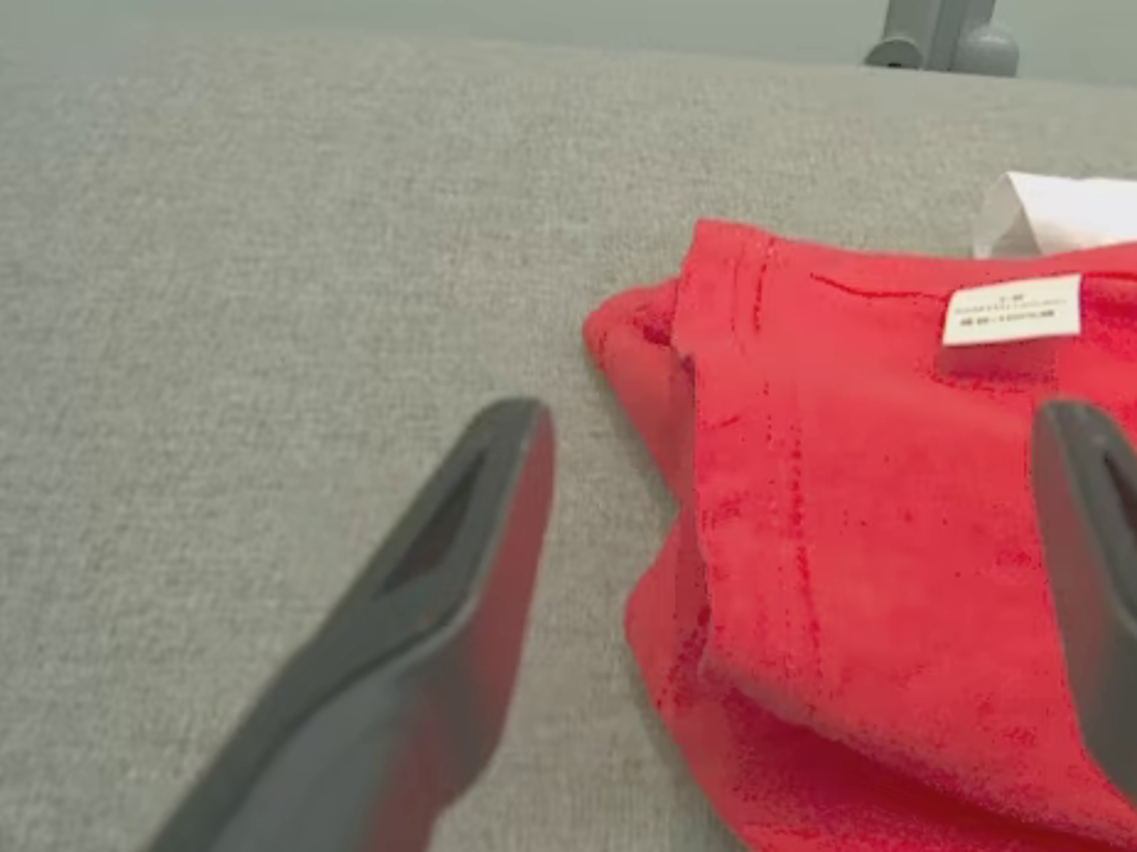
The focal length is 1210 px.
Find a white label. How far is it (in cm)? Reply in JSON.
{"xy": [1022, 308], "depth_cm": 25.1}
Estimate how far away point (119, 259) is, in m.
0.268
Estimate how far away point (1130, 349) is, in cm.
25.0
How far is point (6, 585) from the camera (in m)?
0.203
